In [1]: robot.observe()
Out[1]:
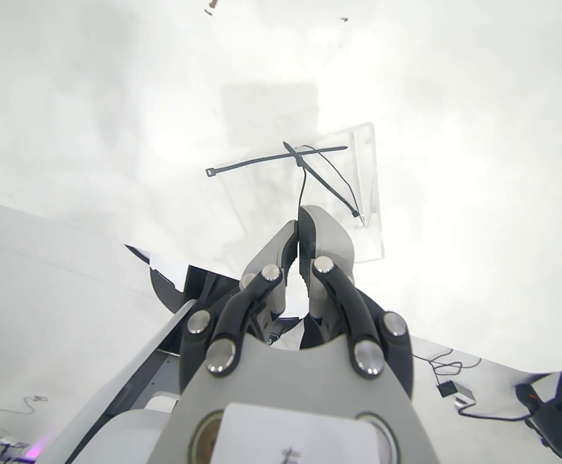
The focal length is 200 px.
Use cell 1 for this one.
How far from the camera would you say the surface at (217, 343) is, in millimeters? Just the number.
59
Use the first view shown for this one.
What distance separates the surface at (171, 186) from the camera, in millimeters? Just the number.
172
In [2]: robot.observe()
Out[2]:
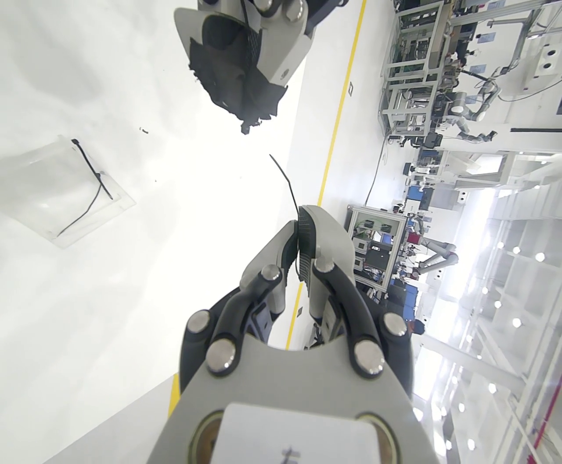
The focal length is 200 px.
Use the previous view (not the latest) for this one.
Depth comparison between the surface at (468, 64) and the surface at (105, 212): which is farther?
surface at (105, 212)
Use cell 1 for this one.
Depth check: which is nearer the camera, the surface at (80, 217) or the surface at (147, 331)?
surface at (80, 217)
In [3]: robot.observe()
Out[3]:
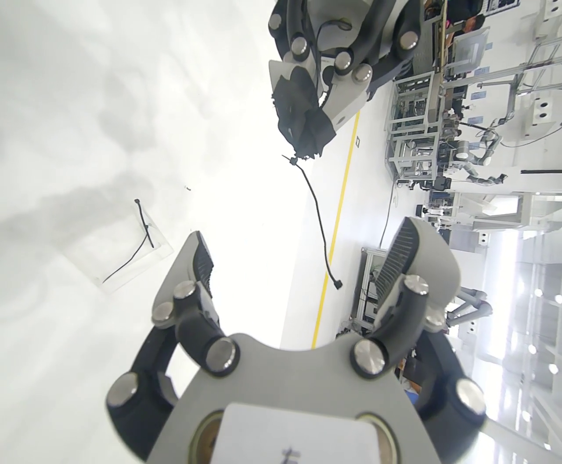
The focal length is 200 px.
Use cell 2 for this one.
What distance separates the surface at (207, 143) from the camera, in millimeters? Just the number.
393
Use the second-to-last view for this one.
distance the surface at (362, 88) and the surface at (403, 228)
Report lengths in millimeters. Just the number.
2078
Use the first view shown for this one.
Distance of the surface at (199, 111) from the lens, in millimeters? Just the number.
143
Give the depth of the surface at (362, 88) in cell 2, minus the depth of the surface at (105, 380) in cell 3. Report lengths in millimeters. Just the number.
2375
